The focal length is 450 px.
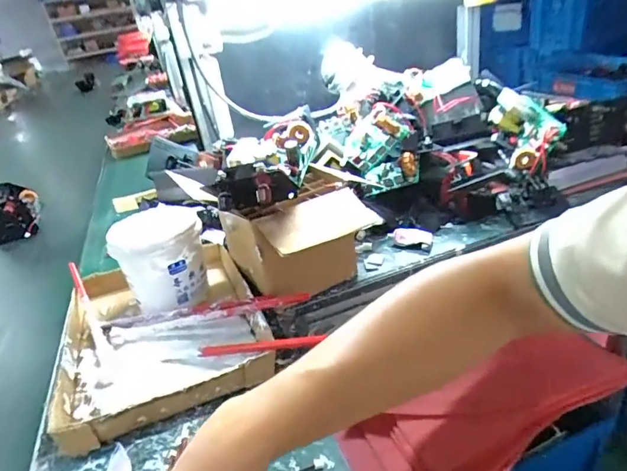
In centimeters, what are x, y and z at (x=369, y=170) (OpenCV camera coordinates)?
(9.8, -11.3, 77.7)

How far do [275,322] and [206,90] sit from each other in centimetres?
65.6

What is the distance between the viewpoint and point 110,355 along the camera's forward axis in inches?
22.28

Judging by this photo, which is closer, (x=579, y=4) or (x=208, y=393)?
(x=208, y=393)

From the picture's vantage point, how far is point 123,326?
2.004 feet

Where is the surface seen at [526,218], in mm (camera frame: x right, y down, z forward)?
(335, -27, 704)

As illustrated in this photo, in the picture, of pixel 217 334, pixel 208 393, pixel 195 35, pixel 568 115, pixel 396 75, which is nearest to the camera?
pixel 208 393

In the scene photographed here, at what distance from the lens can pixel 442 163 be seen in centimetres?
78.2

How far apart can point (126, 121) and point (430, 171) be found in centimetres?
158.0

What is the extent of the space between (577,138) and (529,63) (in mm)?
1071

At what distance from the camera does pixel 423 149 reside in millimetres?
787

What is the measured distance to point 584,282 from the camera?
0.880 feet

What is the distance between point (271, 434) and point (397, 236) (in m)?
0.494

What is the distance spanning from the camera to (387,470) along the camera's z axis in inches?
34.17

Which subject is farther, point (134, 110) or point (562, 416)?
point (134, 110)

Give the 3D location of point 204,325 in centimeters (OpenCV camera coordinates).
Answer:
(-14.2, 11.8, 58.5)

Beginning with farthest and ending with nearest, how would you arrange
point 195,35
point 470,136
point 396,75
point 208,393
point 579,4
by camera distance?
point 579,4 → point 396,75 → point 195,35 → point 470,136 → point 208,393

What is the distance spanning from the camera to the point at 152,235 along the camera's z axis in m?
0.608

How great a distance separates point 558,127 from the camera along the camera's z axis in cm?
70.8

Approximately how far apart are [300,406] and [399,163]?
22.39 inches

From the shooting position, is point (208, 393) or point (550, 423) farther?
point (550, 423)

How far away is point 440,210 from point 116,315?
0.541 m

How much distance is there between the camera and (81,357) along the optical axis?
1.904ft
